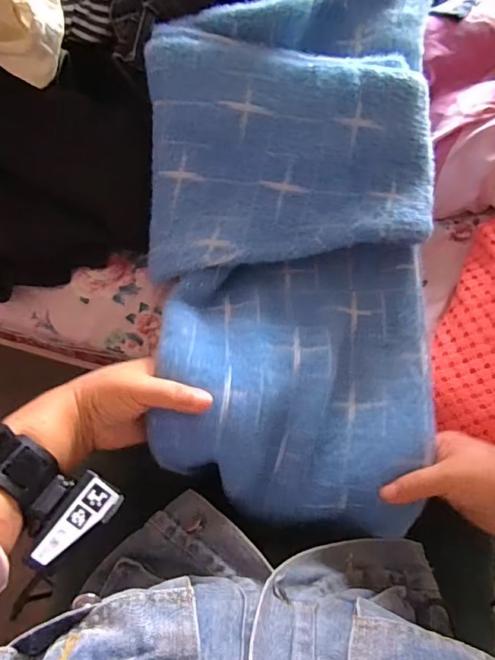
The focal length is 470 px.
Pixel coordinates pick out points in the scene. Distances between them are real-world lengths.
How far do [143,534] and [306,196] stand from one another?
0.328 meters

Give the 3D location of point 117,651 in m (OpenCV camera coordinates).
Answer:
(-0.062, 0.155, 0.216)

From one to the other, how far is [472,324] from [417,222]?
10.3 centimetres

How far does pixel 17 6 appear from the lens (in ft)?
1.273

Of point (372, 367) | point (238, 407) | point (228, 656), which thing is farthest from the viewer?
point (372, 367)

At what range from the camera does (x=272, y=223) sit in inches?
16.74

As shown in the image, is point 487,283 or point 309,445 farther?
point 487,283

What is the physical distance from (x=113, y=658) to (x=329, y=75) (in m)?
0.441

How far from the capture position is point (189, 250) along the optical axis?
1.350 ft

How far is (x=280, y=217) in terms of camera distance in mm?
426

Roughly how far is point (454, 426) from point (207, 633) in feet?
0.861

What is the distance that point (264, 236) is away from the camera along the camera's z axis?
42.2cm

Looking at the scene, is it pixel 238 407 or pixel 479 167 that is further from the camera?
pixel 479 167

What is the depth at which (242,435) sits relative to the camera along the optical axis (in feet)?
1.197

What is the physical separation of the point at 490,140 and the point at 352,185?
14.9cm

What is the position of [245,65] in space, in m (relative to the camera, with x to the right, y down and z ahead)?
(-0.001, -0.222, 0.410)

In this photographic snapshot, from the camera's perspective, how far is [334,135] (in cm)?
41.4

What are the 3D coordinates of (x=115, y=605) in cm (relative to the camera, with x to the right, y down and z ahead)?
(-7.0, 14.8, 24.3)

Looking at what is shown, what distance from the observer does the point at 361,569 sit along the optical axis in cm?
39.0

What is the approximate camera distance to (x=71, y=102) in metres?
0.473

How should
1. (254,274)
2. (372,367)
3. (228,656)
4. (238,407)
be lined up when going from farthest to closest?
(254,274) > (372,367) > (238,407) > (228,656)

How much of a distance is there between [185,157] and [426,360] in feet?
0.907
